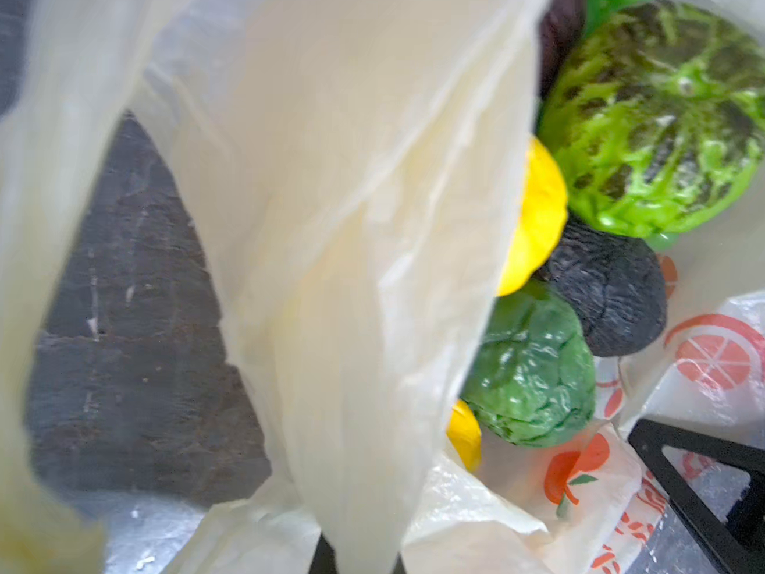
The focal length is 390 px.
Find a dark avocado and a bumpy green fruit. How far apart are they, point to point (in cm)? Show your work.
Dark avocado: at (609, 301), depth ≈ 15.5 cm
Bumpy green fruit: at (658, 115), depth ≈ 11.7 cm
Offset across the image ≈ 5.3 cm
Depth offset = 15.5 - 11.7 = 3.8 cm
Straight-line distance = sqrt(offset across the image^2 + depth offset^2) = sqrt(5.3^2 + 3.8^2) = 6.5 cm
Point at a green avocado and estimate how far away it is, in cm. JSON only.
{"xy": [531, 380], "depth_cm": 13.4}
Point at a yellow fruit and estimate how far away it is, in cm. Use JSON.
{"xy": [534, 217], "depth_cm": 11.1}
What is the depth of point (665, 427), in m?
0.199
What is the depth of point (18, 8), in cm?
10.8
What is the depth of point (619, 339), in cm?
16.0
